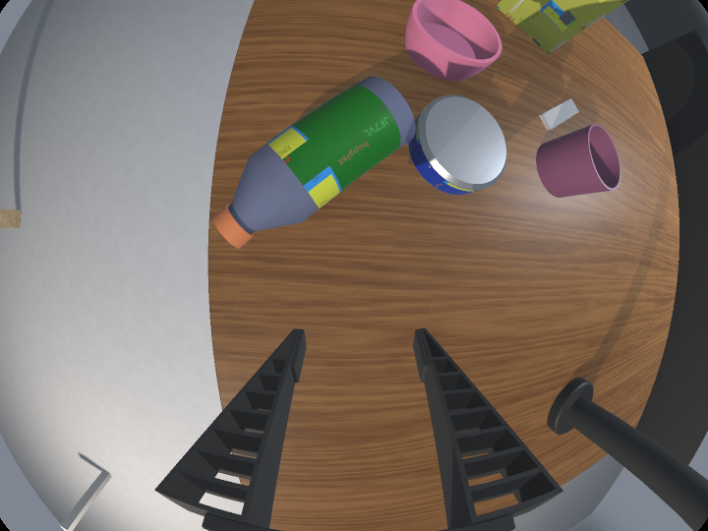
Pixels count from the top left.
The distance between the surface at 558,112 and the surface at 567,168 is 10.8 cm.
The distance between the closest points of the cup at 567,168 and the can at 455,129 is 6.9 cm.
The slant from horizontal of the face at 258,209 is 36 degrees.
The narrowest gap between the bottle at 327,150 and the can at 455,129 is 0.5 cm.
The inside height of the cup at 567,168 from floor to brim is 7.1 cm.
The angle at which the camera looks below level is 81 degrees.
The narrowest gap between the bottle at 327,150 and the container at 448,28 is 7.4 cm.
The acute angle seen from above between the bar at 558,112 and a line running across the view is 33 degrees.
